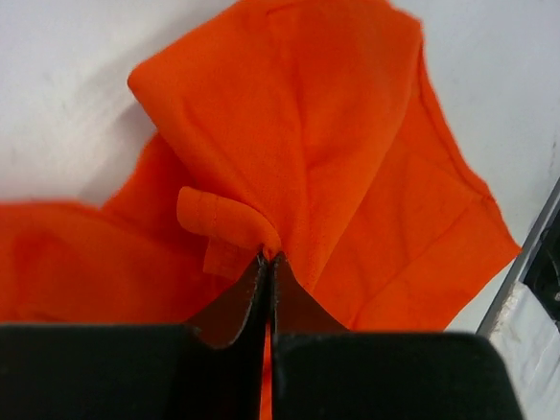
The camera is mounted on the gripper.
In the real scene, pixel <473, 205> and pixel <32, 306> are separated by 0.300 meters, point to point.
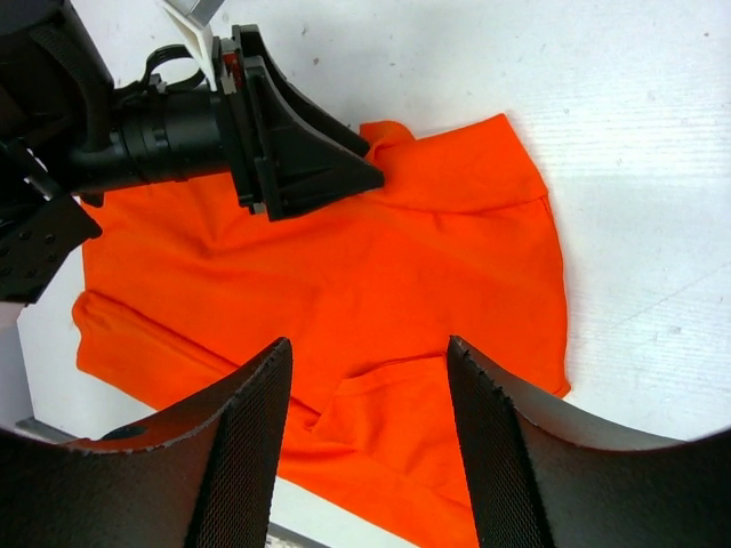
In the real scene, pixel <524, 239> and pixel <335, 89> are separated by 0.197 meters, point to point.
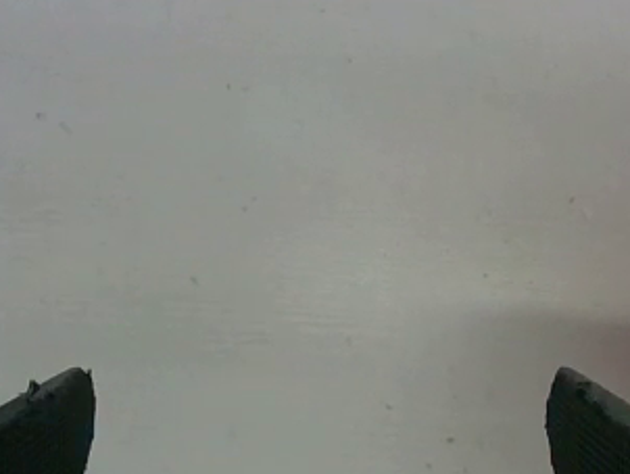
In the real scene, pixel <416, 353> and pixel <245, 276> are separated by 0.088 meters, point to point.
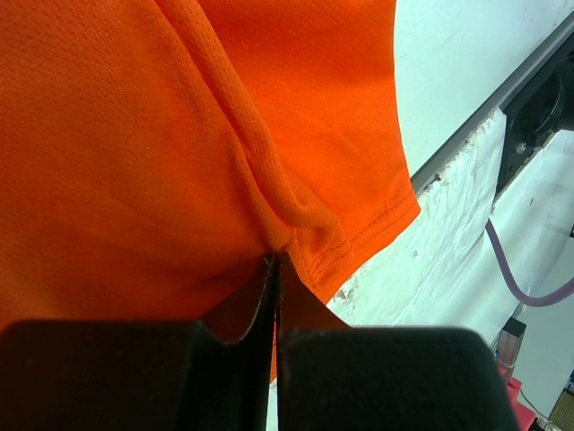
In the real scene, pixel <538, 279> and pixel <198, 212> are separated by 0.807 meters, point to point.
